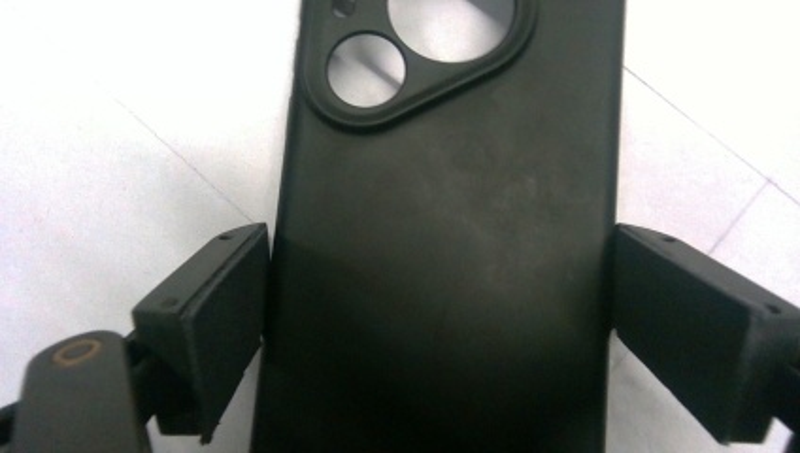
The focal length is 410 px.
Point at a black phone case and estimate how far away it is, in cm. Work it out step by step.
Location: (436, 327)
Edges: (278, 218), (610, 233)
Size in the image = √((610 - 278)² + (233 - 218)²) = 332 px
Real size ≈ 6.9 cm
Depth = focal length · real size / size in the image = 410 · 6.9 / 332 = 8.5 cm
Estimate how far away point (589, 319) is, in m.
0.082
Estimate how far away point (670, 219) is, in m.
0.101
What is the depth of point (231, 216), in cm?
10.4
